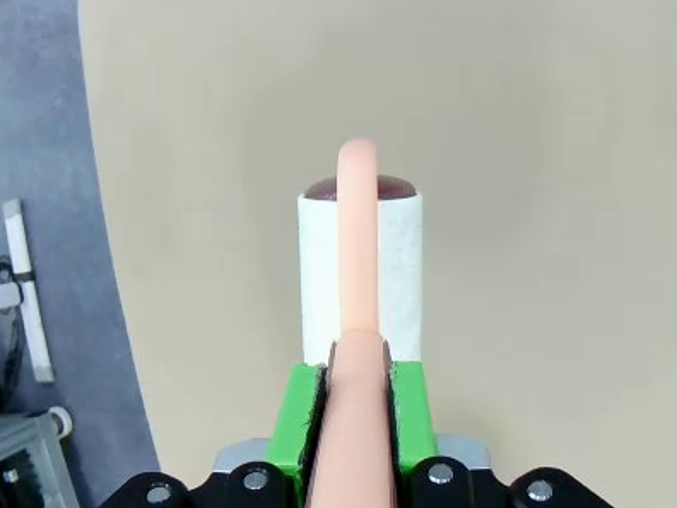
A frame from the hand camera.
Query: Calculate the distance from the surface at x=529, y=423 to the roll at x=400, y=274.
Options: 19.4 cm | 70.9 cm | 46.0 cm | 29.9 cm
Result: 29.9 cm
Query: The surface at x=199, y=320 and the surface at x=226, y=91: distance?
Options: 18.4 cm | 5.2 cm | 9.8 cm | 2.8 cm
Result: 18.4 cm
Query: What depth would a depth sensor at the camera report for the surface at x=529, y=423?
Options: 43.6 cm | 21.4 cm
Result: 43.6 cm
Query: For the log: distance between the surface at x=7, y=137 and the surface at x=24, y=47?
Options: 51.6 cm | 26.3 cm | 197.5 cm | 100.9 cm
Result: 26.3 cm
